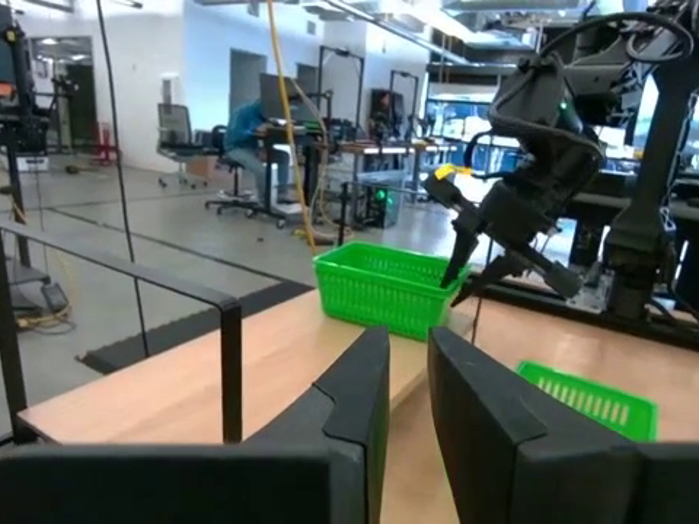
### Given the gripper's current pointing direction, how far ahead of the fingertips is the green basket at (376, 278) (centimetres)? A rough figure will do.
36

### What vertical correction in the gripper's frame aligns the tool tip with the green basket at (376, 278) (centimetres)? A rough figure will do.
12 down

